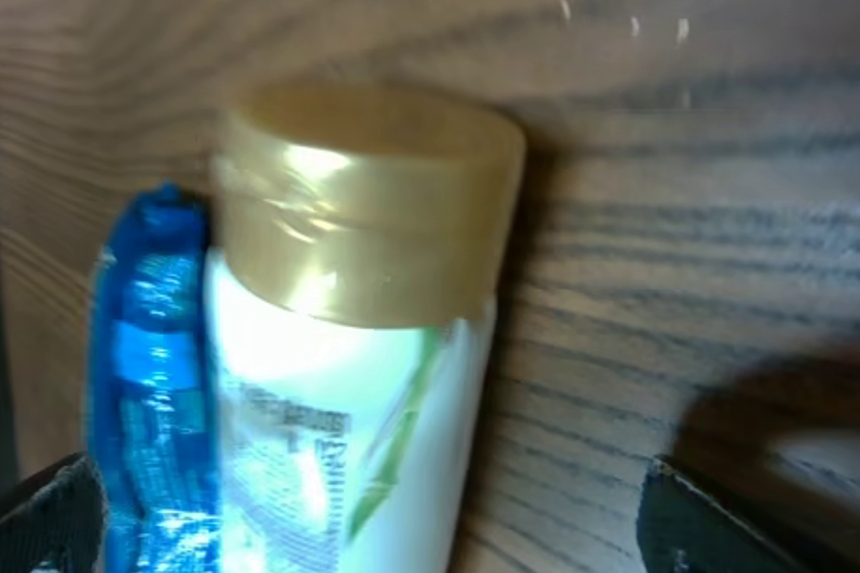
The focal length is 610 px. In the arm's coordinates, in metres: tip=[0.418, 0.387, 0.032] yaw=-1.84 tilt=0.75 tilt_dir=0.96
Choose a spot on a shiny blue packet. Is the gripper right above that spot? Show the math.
Shiny blue packet: pixel (151, 429)
Going straight down, the gripper lands at: (398, 467)
Error right in the image: about -0.091 m
Error up in the image: about -0.025 m, ignoring height (the point only appears above the landing spot because of the viewpoint)
Image right, in the arm's axes = (cos(yaw), sin(yaw)) = (cos(-1.84), sin(-1.84)) = (-0.266, -0.964)
Image up, in the arm's axes = (-sin(yaw), cos(yaw)) = (0.964, -0.266)
Move = error right * image right + error up * image up = -0.091 * (-0.266, -0.964) + (-0.025) * (0.964, -0.266) = (0.000, 0.094) m
Goal = tip + move = (0.418, 0.387) + (0.000, 0.094) = (0.418, 0.481) m
Distance to move = sqrt(0.000^2 + 0.094^2) = 0.094 m
Lined up (within 0.02 m)? 0.094 >= 0.02, so no
